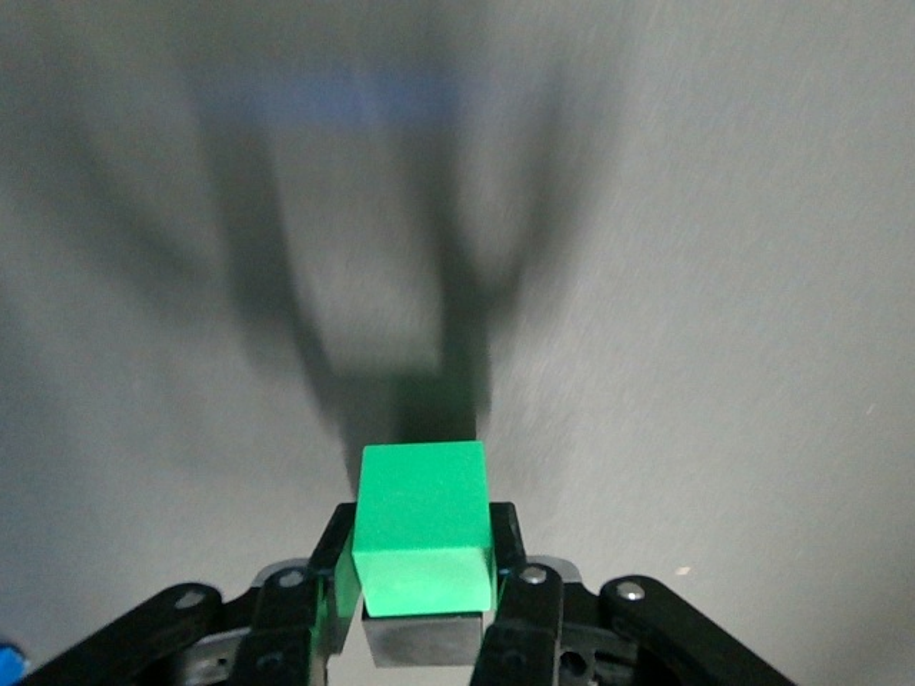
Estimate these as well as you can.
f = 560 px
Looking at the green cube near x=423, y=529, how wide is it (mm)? approx. 34 mm
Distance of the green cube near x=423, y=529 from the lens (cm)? approx. 13.7 cm
